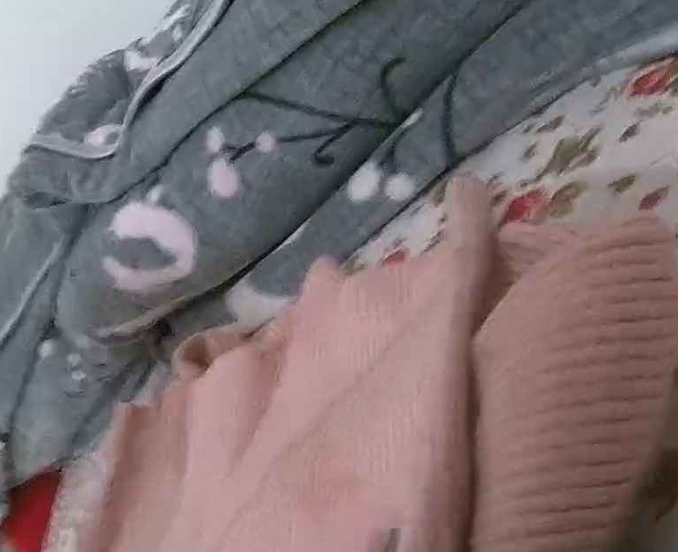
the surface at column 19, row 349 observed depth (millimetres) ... 531
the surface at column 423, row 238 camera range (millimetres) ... 231
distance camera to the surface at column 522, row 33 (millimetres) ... 195
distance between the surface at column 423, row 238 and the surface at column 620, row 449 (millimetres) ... 161
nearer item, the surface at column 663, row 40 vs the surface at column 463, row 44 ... surface at column 663, row 40
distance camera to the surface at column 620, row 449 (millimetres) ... 76
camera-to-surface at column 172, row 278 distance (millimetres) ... 354
